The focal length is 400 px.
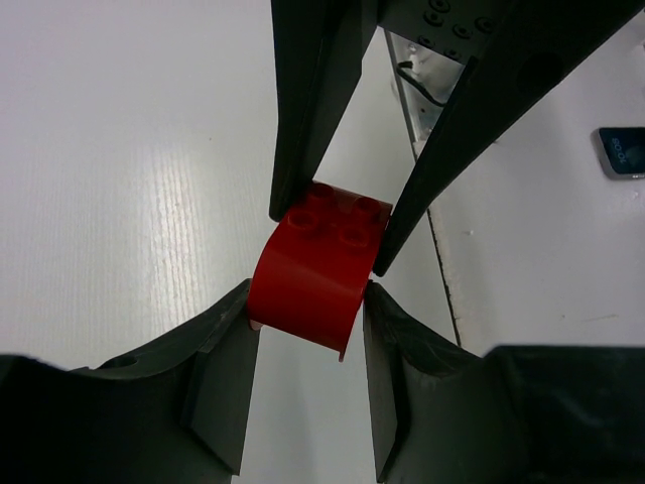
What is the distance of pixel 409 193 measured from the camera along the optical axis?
10.9 cm

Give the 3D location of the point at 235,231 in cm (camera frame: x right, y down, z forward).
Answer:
(-8.8, -1.6, 38.7)

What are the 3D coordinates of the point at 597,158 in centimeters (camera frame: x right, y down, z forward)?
(39.9, -13.0, 57.1)

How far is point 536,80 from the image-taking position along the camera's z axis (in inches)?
3.12

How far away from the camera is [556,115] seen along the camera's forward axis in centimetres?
57.1

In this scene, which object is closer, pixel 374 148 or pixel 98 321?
pixel 98 321

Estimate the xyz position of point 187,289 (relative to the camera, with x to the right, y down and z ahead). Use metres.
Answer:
(-0.126, 0.039, 0.360)

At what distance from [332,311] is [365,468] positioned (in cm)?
31.5

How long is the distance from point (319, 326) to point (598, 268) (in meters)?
0.537

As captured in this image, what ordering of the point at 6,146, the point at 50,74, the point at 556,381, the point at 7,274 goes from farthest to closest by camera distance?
1. the point at 50,74
2. the point at 6,146
3. the point at 7,274
4. the point at 556,381

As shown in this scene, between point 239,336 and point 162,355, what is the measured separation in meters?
0.037

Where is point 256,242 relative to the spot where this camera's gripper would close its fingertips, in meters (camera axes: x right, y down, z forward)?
(-0.062, -0.021, 0.241)

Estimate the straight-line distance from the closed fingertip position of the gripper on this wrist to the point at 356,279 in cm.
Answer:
4.1

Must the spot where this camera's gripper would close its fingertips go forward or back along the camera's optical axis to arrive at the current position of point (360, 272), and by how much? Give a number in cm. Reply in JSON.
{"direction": "back", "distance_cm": 3.7}

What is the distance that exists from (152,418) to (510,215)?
507 millimetres

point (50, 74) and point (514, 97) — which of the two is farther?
point (50, 74)

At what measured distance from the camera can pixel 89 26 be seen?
0.402m

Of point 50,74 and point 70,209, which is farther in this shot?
point 50,74

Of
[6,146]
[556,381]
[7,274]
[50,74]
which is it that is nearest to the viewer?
[556,381]

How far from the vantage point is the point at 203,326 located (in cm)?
10.0

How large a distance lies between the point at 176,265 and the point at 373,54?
0.358 metres

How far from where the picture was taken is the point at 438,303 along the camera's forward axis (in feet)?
1.414

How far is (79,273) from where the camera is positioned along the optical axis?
0.337 meters

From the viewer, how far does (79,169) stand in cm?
36.1

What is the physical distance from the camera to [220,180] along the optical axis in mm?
397

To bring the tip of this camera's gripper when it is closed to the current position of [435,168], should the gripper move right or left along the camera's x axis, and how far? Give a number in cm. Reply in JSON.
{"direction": "right", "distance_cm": 3.4}

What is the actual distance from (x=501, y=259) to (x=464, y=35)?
1.291ft
